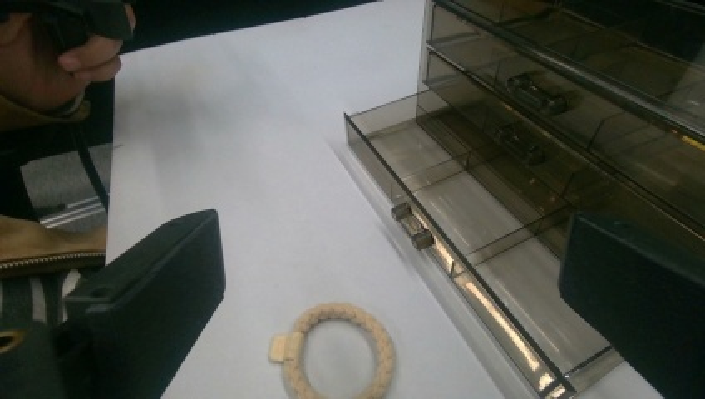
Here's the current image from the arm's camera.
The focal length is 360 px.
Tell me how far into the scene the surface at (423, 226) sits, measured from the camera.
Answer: 22.2 cm
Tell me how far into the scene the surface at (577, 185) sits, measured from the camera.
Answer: 19.3 cm
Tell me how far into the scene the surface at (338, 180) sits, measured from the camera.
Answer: 27.9 cm
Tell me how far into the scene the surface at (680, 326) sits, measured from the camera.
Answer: 6.2 cm
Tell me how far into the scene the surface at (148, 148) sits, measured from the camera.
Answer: 31.9 cm
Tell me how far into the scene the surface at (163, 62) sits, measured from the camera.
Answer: 43.8 cm
